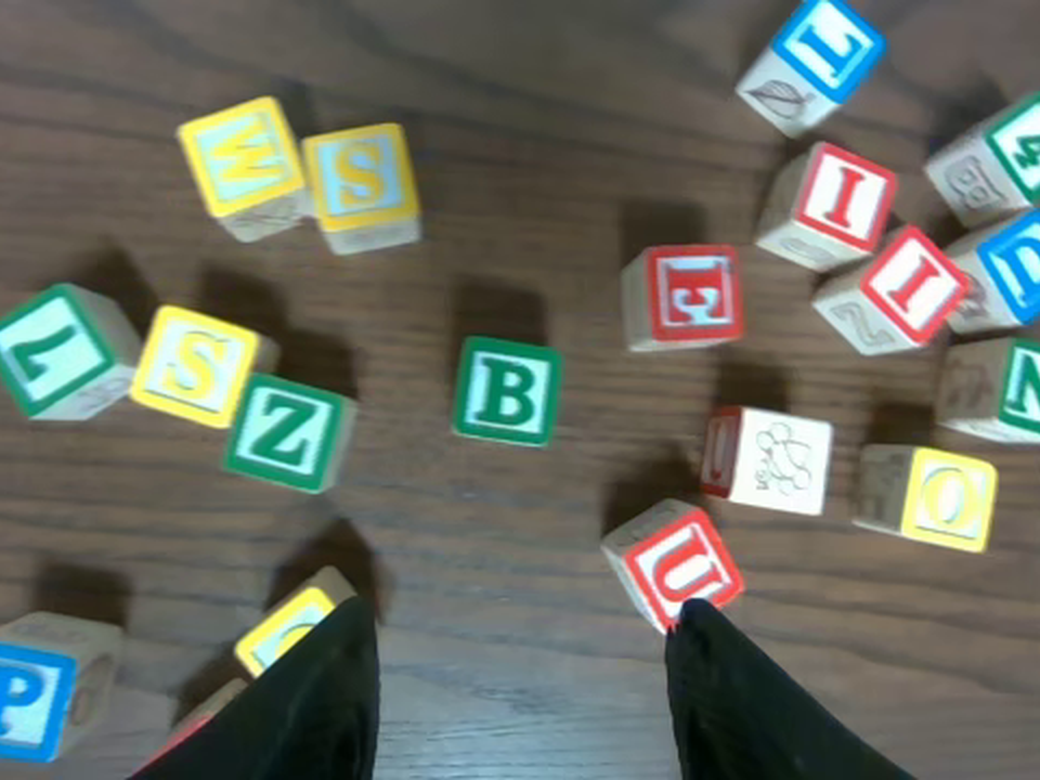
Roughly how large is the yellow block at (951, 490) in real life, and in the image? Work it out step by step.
Real size ≈ 3.0 cm
Edges: (941, 545), (958, 456)
Size in the image = √((958 − 941)² + (545 − 456)²) = 91 px
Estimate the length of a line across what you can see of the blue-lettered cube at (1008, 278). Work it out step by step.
Real size ≈ 3.5 cm
Edges: (988, 227), (1026, 324)
Size in the image = √((1026 − 988)² + (324 − 227)²) = 104 px
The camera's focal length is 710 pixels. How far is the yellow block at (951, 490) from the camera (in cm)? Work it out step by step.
Distance = focal length × real size / size in the image = 710 × 3.0 / 91 = 23.4 cm
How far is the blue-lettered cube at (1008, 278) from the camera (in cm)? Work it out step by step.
Distance = focal length × real size / size in the image = 710 × 3.5 / 104 = 23.9 cm
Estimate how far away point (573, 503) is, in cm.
24.5
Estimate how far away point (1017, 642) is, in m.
0.259
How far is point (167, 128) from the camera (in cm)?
23.7
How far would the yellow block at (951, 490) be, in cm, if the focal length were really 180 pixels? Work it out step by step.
Distance = focal length × real size / size in the image = 180 × 3.0 / 91 = 5.9 cm
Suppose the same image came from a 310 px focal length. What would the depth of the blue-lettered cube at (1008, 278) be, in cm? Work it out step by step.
Distance = focal length × real size / size in the image = 310 × 3.5 / 104 = 10.4 cm
